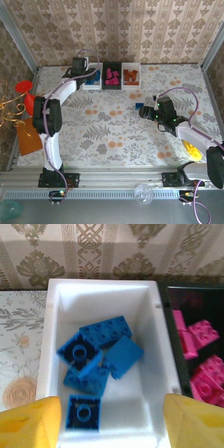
Q1. Q: in the gripper frame, how should the end effector translate to align with the black bin near x=206, y=285, in inches? No need to be exact. Say it as you would aloud.
A1. five inches to the right; one inch up

Q2. What is the distance that the fingertips are from the pink legos near x=211, y=370, in inches? No need to be exact. Say it as you would aloud.
A2. seven inches

Q3. fingertips to the white bin near x=98, y=285, full move in tool frame pls
Measure in inches. No need to be exact. Say it as you would aloud.
A3. one inch to the left; one inch up; five inches forward

Q4. Find the depth of the black bin near x=206, y=285. Measure in inches. No need to be exact. Say it as you would aloud.
A4. nine inches

